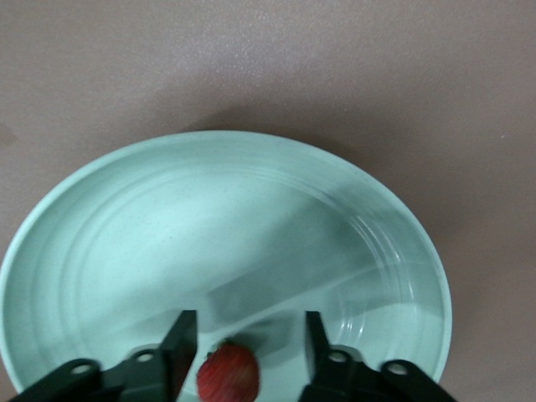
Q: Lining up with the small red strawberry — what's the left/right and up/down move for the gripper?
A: Relative to where the gripper currently aims, the small red strawberry lies 0.9 cm left and 1.2 cm down.
